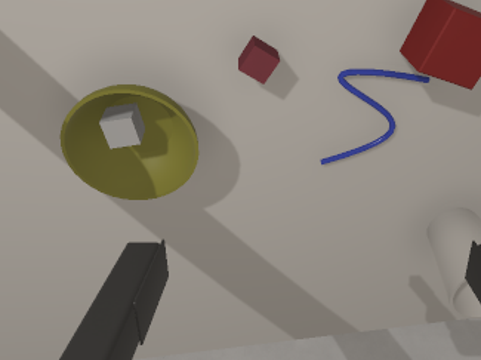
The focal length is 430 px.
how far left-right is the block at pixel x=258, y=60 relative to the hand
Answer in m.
0.030m to the left
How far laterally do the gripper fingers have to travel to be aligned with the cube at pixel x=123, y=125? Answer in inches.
5.5in to the left
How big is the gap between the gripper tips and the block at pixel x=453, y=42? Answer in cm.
about 25.5cm
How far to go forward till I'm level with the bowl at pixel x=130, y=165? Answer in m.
about 0.252m
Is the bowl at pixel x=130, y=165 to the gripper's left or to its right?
left
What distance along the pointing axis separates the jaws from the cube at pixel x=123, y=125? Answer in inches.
about 8.8in
